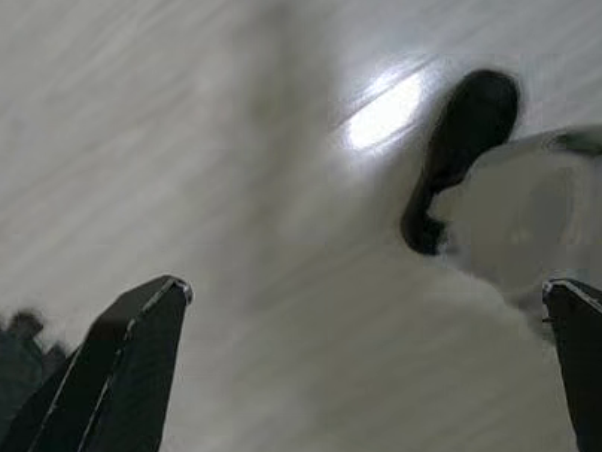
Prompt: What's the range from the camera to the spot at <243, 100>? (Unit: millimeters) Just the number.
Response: 625

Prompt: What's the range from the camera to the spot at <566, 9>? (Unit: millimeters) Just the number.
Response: 578

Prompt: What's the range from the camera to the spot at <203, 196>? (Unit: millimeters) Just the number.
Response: 651

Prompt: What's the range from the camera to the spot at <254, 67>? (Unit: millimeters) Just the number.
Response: 621

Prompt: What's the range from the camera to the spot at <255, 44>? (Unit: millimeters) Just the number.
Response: 616

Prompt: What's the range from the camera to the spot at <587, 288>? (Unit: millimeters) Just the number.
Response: 104

